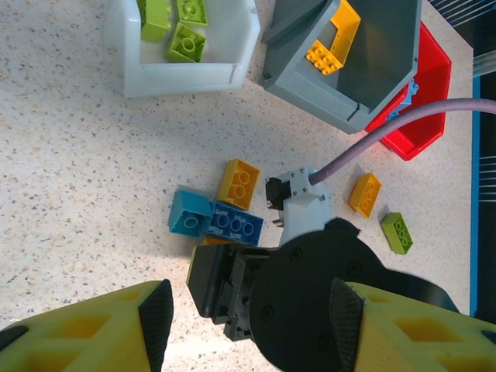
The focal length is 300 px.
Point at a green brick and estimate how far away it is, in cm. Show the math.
Location: (393, 225)
Endpoints: (388, 214), (405, 253)
Size in the image = √((405 - 388)² + (253 - 214)²) = 43 px
True size ≈ 7.2 cm
Depth = focal length × true size / size in the image = 300 × 7.2 / 43 = 50.2 cm
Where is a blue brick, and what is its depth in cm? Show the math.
Location: (190, 217)
Endpoints: (170, 209), (211, 218)
Size in the image = √((211 - 170)² + (218 - 209)²) = 42 px
True size ≈ 4.1 cm
Depth = focal length × true size / size in the image = 300 × 4.1 / 42 = 29.3 cm
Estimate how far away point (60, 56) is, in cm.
25.3
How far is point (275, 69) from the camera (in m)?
0.338
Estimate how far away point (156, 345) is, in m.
0.079
